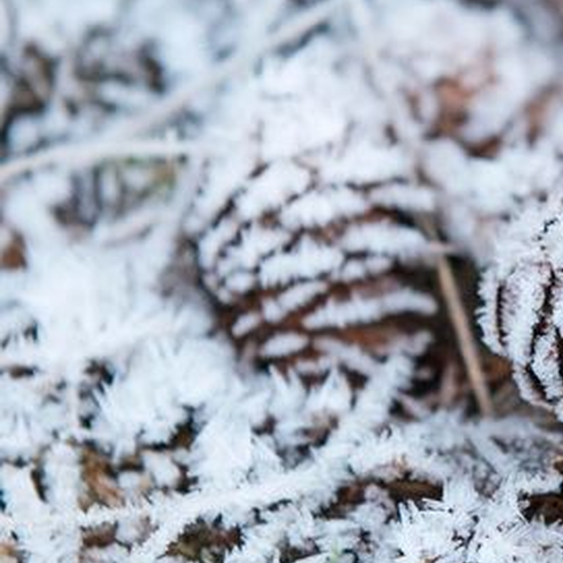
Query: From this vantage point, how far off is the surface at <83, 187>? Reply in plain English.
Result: 182mm.
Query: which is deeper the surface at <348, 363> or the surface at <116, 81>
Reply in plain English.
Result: The surface at <116, 81> is the farther one.
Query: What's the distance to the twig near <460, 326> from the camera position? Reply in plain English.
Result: 171mm or so.
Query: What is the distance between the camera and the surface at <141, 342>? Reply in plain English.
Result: It's roughly 161mm from the lens.
